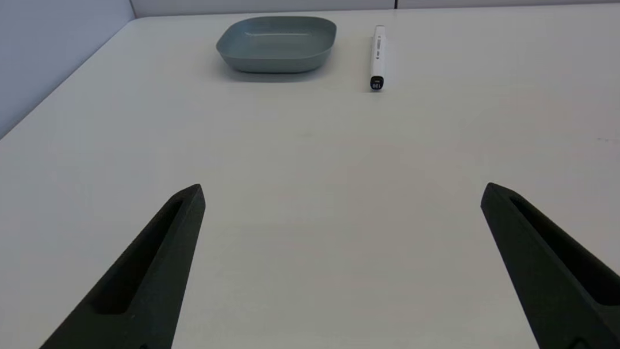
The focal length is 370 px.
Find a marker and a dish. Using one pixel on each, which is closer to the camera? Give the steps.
Marker: pixel (377, 57), depth ≈ 40.4 cm
Dish: pixel (277, 42), depth ≈ 46.0 cm
Depths: 40.4 < 46.0
Answer: marker
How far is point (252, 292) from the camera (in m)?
0.211
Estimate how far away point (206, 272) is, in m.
0.223
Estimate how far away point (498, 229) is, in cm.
10.9
